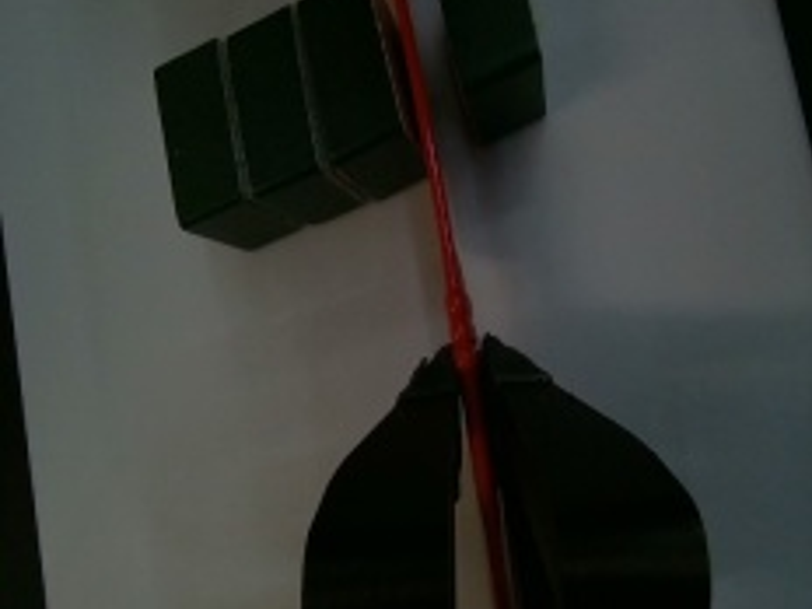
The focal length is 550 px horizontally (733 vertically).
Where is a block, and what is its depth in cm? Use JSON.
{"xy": [491, 43], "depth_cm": 13.9}
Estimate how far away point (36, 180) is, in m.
0.212
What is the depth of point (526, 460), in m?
0.089
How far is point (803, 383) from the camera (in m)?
0.160
